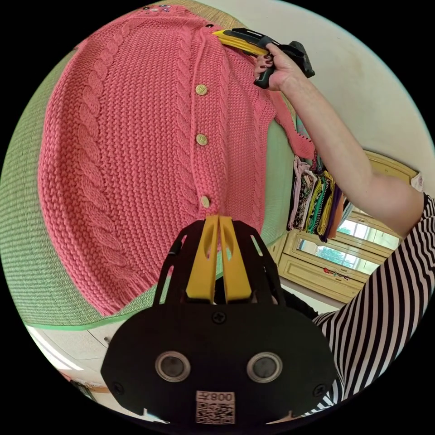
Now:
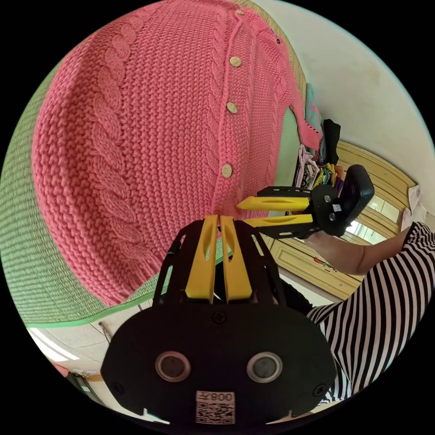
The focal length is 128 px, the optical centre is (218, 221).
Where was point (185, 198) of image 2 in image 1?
[164, 228]
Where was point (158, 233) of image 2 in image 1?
[142, 258]
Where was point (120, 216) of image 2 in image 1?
[109, 246]
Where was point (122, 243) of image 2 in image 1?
[112, 266]
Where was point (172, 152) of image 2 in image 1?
[147, 191]
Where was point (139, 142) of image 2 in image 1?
[118, 186]
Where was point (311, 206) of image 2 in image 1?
moved
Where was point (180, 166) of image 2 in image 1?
[155, 201]
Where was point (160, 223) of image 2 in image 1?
[143, 250]
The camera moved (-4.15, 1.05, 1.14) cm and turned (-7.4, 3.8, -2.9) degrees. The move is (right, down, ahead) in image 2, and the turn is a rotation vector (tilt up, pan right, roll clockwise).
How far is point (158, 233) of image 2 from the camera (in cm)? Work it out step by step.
Match in image 1: (142, 258)
Lens distortion: too large to triangulate
Estimated depth: about 12.0 cm
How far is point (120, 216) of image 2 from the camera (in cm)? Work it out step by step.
Match in image 1: (109, 246)
Lens distortion: too large to triangulate
Estimated depth: about 8.5 cm
